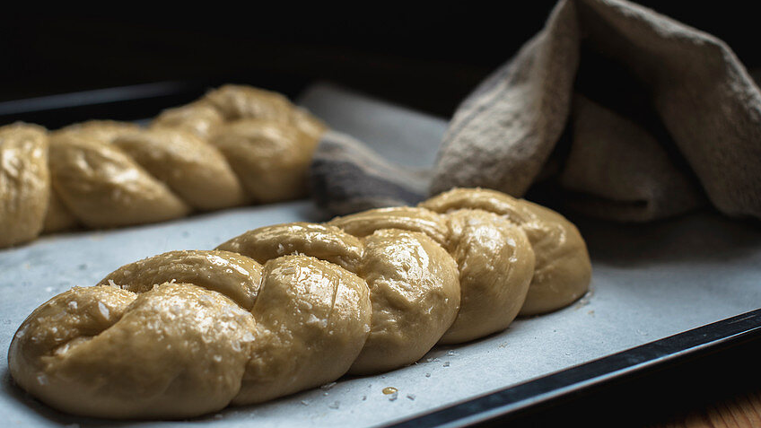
- Please tell me the depth of the braided dough loaf at (297, 307) as seen from the camera.
a. 18.2 inches
b. 30.0 inches
c. 49.4 inches
- a
